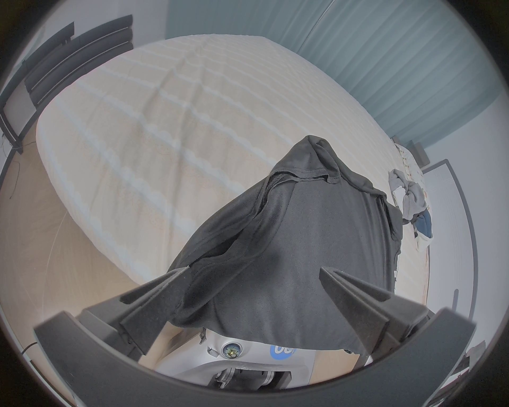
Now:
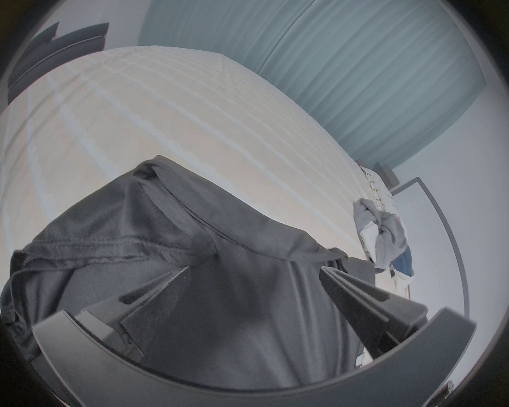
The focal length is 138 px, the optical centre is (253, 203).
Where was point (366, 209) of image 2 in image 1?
[397, 177]
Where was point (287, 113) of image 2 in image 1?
[338, 98]
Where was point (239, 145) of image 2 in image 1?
[329, 129]
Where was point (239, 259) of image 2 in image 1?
[346, 185]
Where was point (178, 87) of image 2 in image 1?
[279, 83]
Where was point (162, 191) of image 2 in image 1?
[327, 152]
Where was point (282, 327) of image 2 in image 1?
[363, 220]
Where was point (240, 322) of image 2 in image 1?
[351, 210]
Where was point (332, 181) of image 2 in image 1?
[374, 154]
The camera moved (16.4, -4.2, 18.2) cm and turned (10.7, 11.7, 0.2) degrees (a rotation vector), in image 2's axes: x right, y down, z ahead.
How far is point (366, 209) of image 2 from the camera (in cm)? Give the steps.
Match in image 1: (397, 177)
Lens distortion: too large to triangulate
Depth by eye ≈ 36.5 cm
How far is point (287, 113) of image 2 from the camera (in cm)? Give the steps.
Match in image 1: (338, 98)
Lens distortion: too large to triangulate
Depth by eye ≈ 50.1 cm
